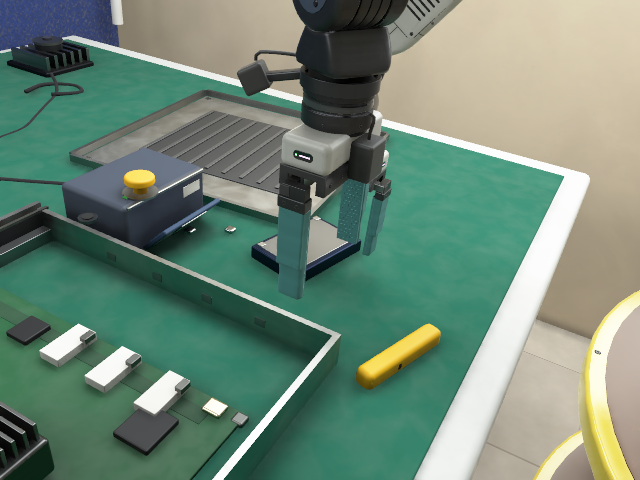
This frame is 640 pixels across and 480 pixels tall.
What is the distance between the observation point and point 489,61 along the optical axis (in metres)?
1.74

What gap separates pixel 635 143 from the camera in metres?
1.64

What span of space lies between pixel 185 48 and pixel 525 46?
125.1 centimetres

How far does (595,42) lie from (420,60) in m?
0.49

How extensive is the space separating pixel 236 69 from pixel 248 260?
4.766ft

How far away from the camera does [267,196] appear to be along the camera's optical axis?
1081mm

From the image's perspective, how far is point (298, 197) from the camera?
50.2 centimetres

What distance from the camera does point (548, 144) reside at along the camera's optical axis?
1.75 m

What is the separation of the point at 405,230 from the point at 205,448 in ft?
1.78

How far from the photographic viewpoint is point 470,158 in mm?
1311

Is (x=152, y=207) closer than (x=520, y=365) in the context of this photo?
Yes

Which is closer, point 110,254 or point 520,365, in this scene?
point 110,254

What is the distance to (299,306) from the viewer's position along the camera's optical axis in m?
0.82

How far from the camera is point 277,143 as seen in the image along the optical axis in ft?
4.19

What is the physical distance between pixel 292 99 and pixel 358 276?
2.608ft

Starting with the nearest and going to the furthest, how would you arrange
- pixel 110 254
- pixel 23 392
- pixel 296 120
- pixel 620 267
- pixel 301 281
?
pixel 301 281
pixel 23 392
pixel 110 254
pixel 296 120
pixel 620 267

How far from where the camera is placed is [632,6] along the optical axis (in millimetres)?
1506

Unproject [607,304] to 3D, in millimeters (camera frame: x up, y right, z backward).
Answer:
(-204, 908, -1880)

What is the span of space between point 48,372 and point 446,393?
1.515 ft

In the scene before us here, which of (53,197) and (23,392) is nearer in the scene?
(23,392)

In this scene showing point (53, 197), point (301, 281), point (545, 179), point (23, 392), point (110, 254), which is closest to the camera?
point (301, 281)

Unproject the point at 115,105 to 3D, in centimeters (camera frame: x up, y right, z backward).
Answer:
(31.6, -48.1, -140.1)

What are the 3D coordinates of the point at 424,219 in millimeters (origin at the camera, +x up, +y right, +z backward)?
(37, 186, -1061)
